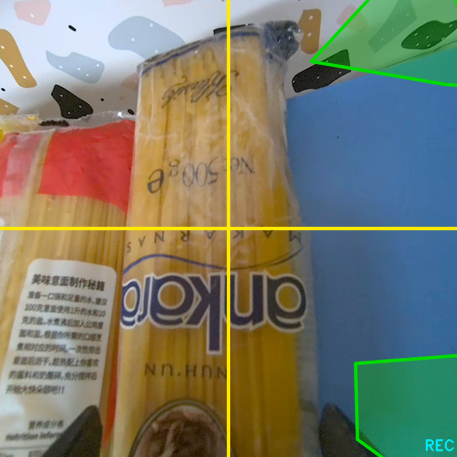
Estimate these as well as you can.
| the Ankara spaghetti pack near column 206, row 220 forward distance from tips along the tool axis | 3.6 cm. |
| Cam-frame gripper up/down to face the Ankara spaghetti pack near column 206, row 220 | Up. |
